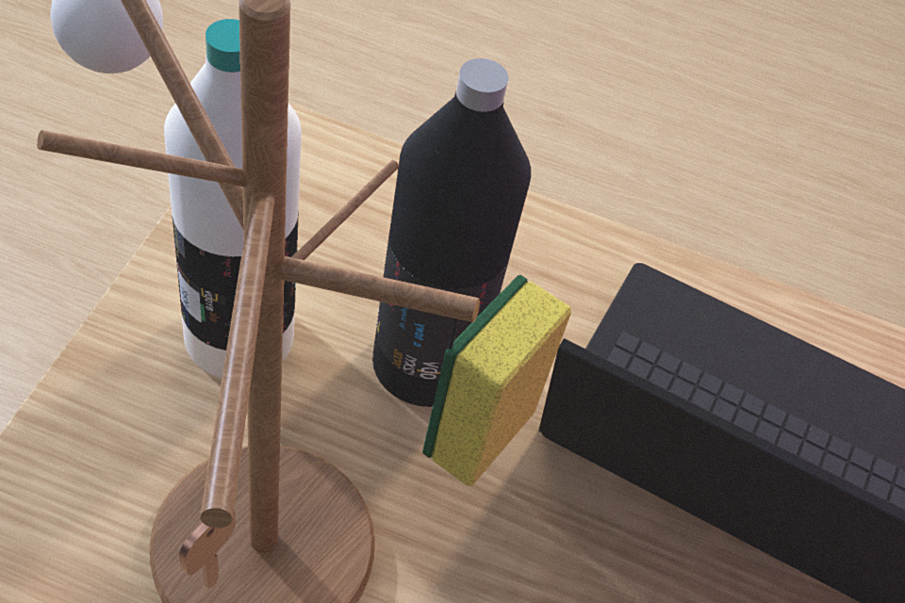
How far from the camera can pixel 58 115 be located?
7.025ft

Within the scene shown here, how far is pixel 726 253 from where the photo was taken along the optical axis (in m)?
2.154

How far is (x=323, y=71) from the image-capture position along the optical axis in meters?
2.310

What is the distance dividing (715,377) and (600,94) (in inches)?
59.75

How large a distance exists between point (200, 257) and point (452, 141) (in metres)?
0.203

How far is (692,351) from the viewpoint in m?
0.961

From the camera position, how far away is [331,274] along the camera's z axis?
1.791 ft

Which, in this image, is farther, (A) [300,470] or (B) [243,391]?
(A) [300,470]

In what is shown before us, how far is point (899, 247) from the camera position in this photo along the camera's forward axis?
2.225 meters

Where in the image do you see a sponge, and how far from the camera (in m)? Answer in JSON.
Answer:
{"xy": [494, 379], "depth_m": 0.557}

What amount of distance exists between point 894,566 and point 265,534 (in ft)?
1.384

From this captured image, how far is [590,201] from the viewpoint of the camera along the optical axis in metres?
2.190

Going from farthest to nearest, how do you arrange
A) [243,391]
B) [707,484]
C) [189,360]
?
[189,360], [707,484], [243,391]

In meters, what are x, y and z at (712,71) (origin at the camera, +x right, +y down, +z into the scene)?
(0.564, -0.501, 2.473)

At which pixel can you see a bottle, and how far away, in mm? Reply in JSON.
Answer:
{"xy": [450, 224], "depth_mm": 733}

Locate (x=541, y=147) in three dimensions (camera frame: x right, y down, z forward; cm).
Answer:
(17.7, -30.6, 226.1)

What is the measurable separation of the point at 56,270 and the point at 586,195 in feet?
3.220

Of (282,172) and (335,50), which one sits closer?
(282,172)

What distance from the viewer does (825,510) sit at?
73.1 centimetres
